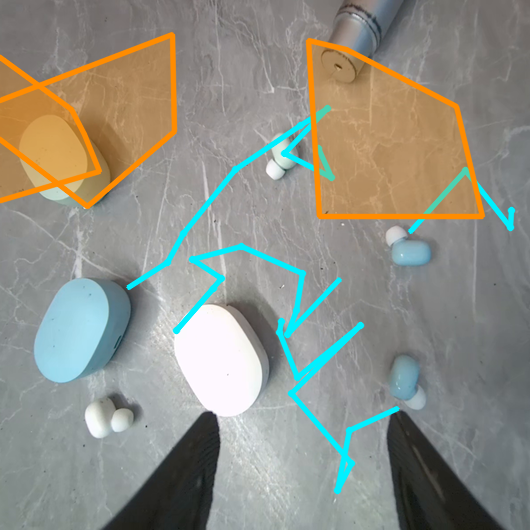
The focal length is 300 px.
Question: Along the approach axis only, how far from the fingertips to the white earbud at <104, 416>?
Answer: 2.3 inches.

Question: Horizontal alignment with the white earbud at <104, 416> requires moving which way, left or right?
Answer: Left.

